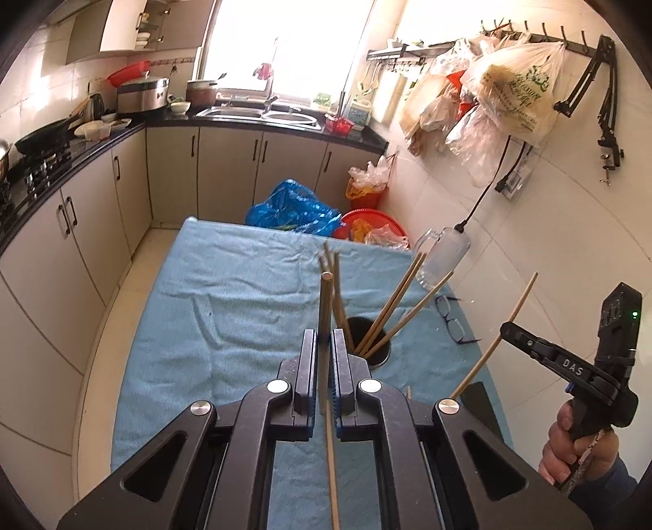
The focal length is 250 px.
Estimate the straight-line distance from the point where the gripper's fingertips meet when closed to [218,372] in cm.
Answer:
26.9

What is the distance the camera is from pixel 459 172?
0.753 meters

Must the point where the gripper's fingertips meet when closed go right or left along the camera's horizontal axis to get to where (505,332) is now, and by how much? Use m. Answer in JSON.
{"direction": "right", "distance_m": 0.182}

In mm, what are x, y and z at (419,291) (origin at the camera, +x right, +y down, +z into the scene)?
(232, 48, 582)

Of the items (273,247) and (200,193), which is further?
(200,193)

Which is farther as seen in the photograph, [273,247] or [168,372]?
[273,247]

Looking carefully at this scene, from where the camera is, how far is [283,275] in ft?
1.636

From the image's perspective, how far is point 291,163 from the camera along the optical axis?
1.324 m

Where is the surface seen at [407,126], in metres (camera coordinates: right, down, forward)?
(0.359, -0.628, 0.913)

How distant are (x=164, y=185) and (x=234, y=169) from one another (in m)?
0.484

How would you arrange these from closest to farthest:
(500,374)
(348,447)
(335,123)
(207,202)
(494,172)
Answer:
(348,447), (500,374), (494,172), (335,123), (207,202)

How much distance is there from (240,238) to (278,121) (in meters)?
1.041

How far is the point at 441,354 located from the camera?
458 mm

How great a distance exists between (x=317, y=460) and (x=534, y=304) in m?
0.600

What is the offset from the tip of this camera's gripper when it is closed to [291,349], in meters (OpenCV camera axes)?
(-0.053, 0.089, 0.256)

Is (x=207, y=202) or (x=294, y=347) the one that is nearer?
(x=294, y=347)

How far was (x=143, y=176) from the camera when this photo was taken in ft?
3.722

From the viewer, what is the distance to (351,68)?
1.375 m

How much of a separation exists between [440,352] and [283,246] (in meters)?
0.415

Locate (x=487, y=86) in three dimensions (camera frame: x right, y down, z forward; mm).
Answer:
(390, -443, 377)

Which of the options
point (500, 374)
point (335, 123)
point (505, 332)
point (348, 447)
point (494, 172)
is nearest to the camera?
point (505, 332)

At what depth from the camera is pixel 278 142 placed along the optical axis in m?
1.224

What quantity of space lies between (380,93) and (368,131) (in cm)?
29.7

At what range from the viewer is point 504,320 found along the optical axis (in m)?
0.552

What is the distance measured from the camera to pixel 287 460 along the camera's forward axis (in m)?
0.258

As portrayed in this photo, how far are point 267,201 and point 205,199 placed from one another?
0.724 metres

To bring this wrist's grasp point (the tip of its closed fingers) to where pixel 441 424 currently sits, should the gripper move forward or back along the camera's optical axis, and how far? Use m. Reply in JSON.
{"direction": "back", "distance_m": 0.073}
